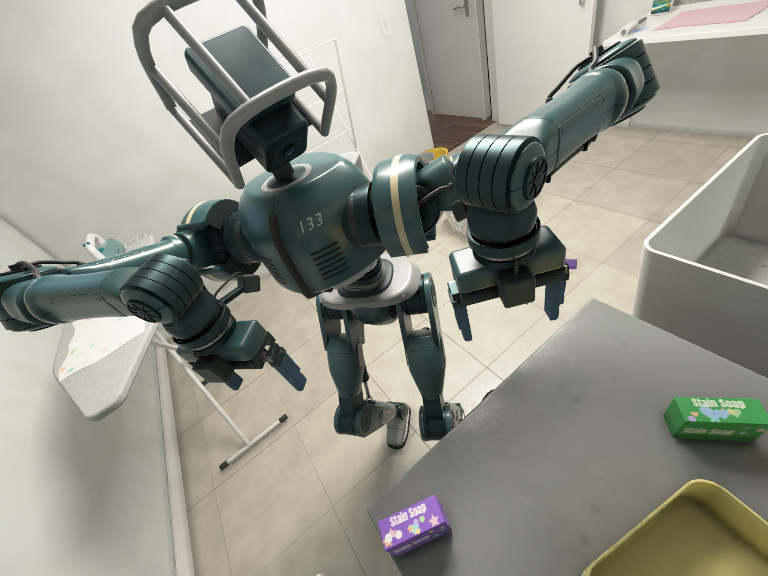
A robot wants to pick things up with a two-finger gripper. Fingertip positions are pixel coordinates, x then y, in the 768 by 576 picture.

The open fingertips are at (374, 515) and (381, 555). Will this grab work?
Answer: No

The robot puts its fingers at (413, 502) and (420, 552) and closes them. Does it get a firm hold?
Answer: Yes

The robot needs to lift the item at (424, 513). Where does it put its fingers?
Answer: [[409, 504], [423, 550]]

